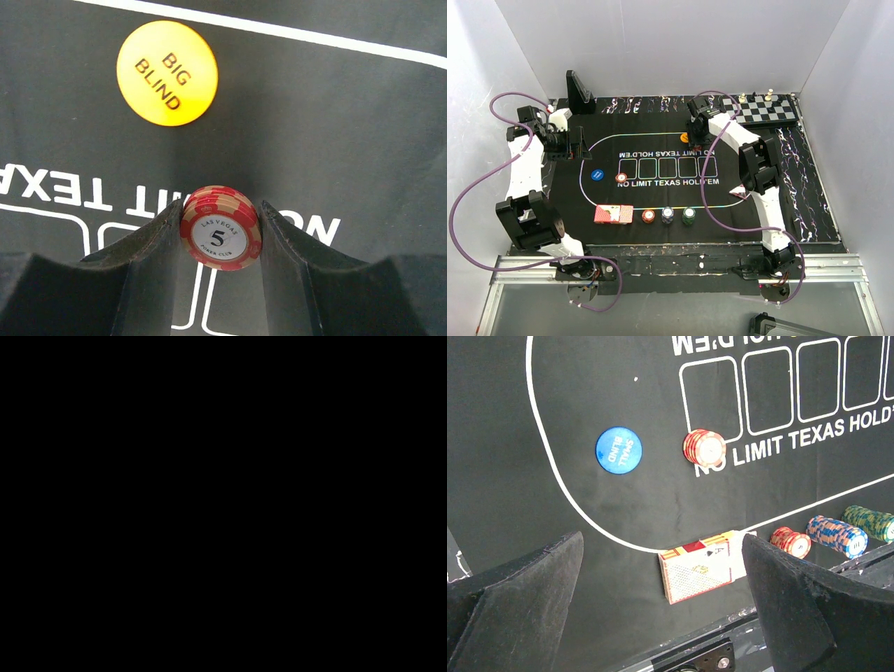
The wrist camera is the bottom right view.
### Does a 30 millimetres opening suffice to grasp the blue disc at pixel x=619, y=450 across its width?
No.

